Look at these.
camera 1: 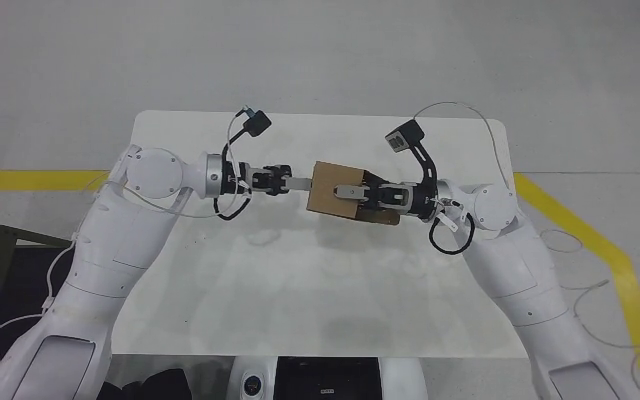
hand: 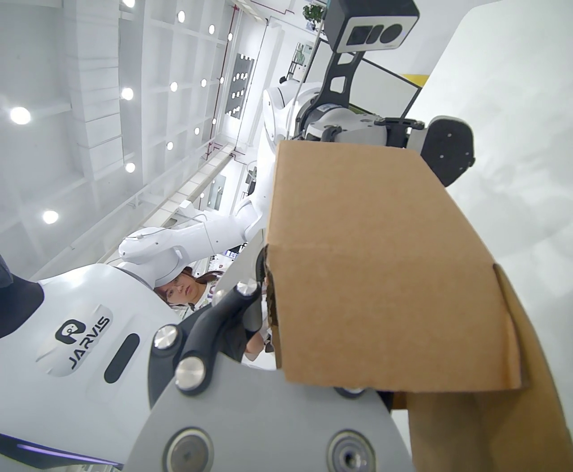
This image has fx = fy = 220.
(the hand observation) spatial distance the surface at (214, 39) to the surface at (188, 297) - 692.6 cm
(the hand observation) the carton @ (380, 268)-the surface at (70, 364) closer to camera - the carton @ (380, 268)
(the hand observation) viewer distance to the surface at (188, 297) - 94.6 cm
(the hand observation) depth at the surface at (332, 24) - 15.8 cm
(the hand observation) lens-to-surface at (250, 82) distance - 606.4 cm
